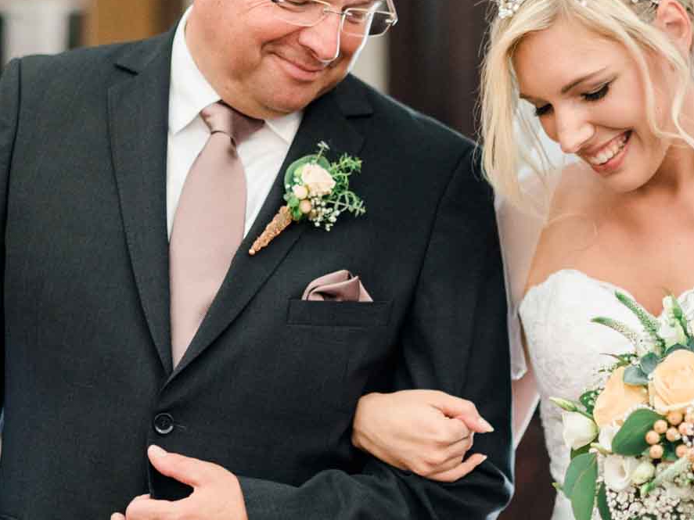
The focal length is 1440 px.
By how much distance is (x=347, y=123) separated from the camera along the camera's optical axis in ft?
6.80

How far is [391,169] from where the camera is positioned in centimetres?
206

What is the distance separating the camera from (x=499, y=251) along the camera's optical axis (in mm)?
2133

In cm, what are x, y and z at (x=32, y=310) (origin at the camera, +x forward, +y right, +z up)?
(194, -41, -7)

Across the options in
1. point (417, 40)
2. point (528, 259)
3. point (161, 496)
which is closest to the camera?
point (161, 496)

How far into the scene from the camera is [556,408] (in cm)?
218

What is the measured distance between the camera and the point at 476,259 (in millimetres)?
2056

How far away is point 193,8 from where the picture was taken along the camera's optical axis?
2089 millimetres

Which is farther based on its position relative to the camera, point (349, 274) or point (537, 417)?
point (537, 417)

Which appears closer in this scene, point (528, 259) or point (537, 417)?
point (528, 259)

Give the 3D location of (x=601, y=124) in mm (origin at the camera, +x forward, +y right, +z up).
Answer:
(2042, 365, 195)

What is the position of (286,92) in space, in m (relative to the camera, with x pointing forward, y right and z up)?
(2.00, -0.08, 0.23)

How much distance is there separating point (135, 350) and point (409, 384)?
38 centimetres

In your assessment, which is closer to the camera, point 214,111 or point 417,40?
point 214,111

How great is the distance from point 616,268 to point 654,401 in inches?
20.1

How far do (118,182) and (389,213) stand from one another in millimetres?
371

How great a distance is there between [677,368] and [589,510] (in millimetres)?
217

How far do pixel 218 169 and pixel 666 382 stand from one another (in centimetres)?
69

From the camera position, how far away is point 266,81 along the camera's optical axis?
1.99 m

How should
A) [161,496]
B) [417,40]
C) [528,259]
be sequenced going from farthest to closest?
[417,40] > [528,259] > [161,496]

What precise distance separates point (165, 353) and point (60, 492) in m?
0.23

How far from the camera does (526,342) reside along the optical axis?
2281mm

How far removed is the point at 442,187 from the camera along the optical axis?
6.80 ft
